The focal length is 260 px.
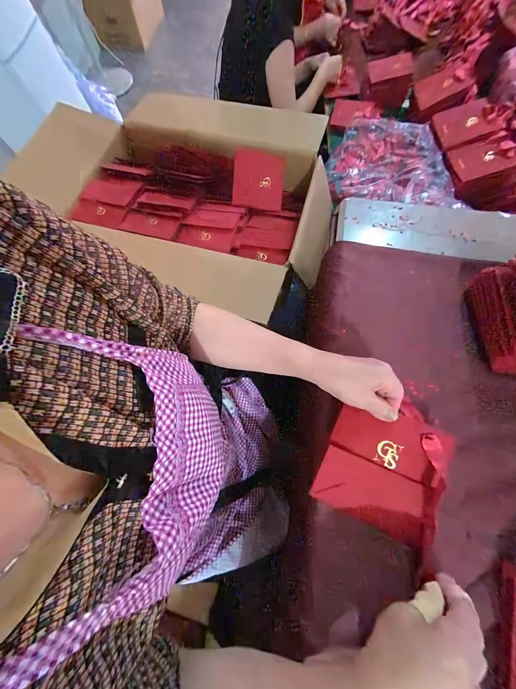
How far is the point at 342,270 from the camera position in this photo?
1.425ft

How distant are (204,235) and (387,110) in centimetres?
87.7

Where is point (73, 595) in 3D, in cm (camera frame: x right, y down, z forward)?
(-11.4, 15.4, 15.9)

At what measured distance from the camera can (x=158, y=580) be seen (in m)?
0.224

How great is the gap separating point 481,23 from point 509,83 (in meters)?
0.329

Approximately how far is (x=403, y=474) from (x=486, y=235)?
43.7 centimetres

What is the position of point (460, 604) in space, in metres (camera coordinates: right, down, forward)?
(0.193, 0.248, 0.248)

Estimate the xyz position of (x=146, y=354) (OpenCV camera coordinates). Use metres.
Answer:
(-0.102, 0.009, 0.237)

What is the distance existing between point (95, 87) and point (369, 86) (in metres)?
1.875

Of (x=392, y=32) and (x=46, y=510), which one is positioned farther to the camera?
(x=392, y=32)

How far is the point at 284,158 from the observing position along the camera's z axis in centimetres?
72.8

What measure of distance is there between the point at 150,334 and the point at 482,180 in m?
0.980

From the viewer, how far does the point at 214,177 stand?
2.486ft

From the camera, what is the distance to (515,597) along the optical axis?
28.0 cm

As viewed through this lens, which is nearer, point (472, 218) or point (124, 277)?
point (124, 277)

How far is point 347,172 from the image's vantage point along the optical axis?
0.822m

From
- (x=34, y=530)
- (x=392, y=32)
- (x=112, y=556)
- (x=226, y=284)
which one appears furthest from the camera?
(x=392, y=32)

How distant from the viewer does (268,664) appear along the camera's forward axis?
0.259 meters

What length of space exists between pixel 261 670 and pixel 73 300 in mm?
384

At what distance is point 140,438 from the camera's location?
20.7 centimetres

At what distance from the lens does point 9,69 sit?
1.223 m

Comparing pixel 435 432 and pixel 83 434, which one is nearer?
pixel 83 434

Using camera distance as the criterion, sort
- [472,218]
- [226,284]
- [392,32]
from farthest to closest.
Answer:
[392,32]
[226,284]
[472,218]
